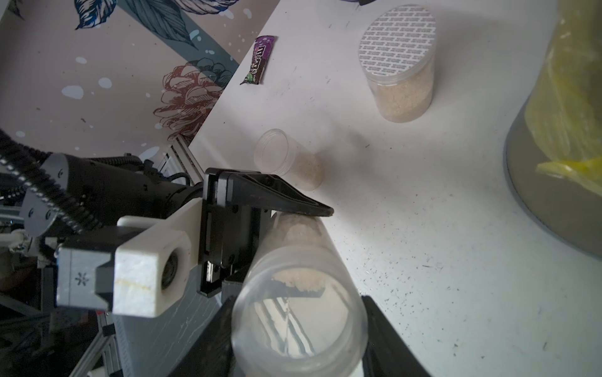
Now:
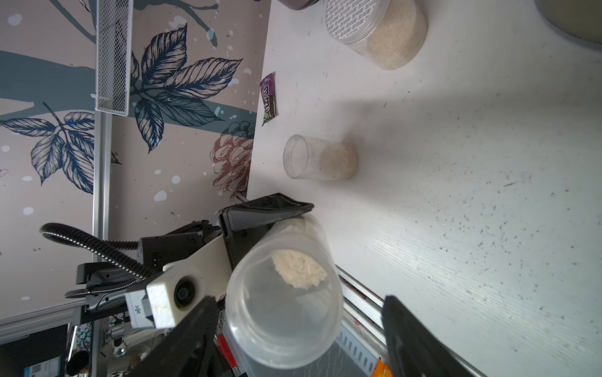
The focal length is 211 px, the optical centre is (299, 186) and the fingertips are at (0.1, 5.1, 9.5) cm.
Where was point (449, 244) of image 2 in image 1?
[364, 289]
